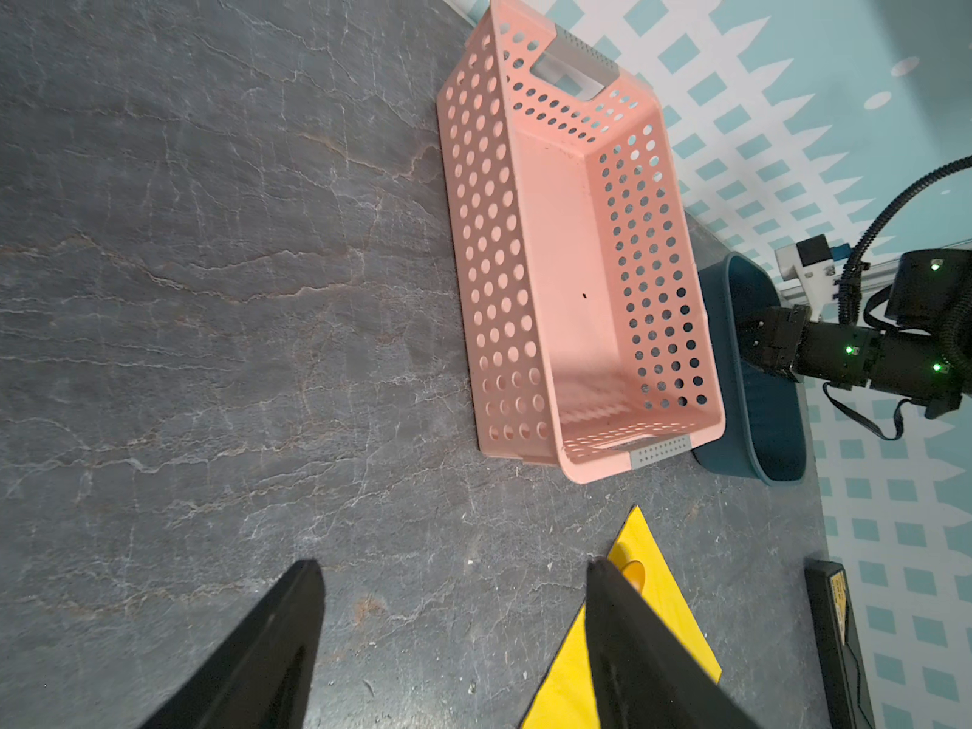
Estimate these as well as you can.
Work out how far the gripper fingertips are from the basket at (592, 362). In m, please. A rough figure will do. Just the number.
0.32
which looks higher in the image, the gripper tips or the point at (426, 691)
the gripper tips
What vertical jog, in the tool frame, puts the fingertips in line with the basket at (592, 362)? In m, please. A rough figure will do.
down by 0.09
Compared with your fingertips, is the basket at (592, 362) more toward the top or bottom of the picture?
top
